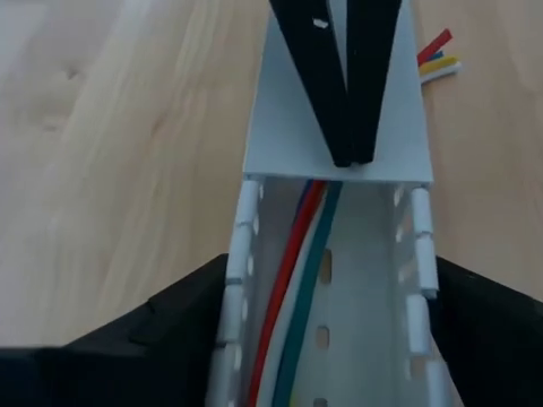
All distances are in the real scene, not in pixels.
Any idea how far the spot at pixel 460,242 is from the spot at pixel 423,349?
2.5 inches

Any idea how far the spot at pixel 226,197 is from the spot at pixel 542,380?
4.6 inches

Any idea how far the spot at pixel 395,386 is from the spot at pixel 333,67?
3.8 inches

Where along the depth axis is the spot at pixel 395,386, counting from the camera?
4.3 inches

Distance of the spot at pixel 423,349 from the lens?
3.2 inches

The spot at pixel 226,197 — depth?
5.9 inches

